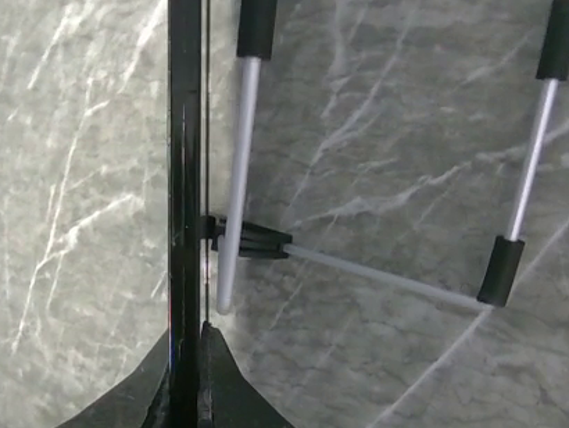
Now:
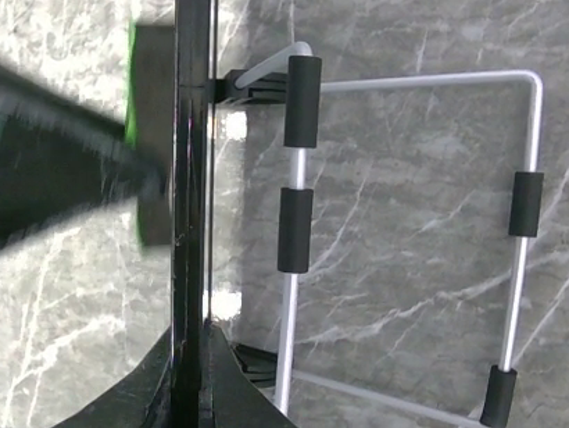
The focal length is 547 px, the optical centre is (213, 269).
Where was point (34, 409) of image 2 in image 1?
[53, 293]
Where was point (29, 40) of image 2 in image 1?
out of view
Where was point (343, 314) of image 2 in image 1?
[368, 183]
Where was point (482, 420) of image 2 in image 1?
[510, 302]
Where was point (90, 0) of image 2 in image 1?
out of view
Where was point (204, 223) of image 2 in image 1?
moved
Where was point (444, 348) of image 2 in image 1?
[477, 219]
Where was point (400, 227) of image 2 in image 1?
[442, 78]
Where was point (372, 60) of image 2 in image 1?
out of view
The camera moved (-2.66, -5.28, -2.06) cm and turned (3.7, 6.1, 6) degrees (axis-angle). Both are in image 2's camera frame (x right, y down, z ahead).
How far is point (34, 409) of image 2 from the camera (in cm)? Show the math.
In image 1: (53, 293)
Lens distortion: small
Corrected for the turn = (53, 293) rotated by (-3.7, -6.1, -6) degrees = (-8, 351)
Parallax in y = 351 - 409 = -58 px
Pixels from centre = 351 - 269 = 82 px
Depth = (focal length * move down - pixels from centre * move ahead) / parallax = (547 * (-5.28) - 82 * (-2.06)) / (-58) = (-2888.16 - (-168.92)) / (-58) = -2719.24 / (-58) = 46.9 cm
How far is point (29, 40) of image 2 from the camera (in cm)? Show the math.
In image 1: out of view, so can't triangulate
Depth ~ 39.9 cm
